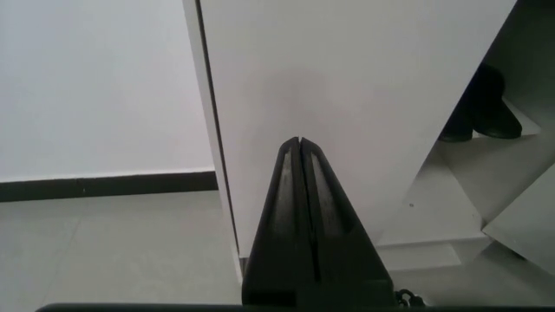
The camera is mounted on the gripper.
sensor-to-pixel x=445, y=76 distance (inches) = 10.3
nearer of pixel x=500, y=17 and pixel x=141, y=96 = pixel x=500, y=17
nearer to lens (pixel x=166, y=78 / pixel x=456, y=72) = pixel x=456, y=72
